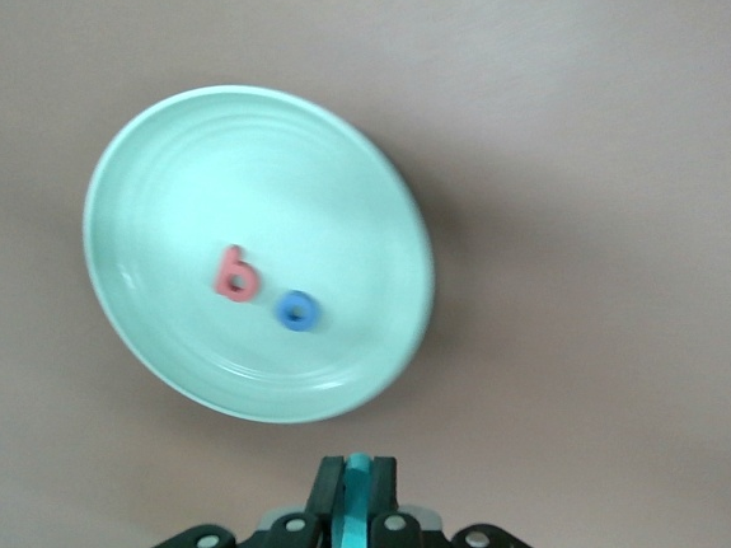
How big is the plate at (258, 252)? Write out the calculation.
True size ≈ 19.7 cm
Edges: (128, 124), (388, 384)
Apparent size = √((388 - 128)² + (384 - 124)²) = 368 px
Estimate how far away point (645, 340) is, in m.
0.292
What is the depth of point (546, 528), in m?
0.356
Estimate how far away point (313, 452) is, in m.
0.353
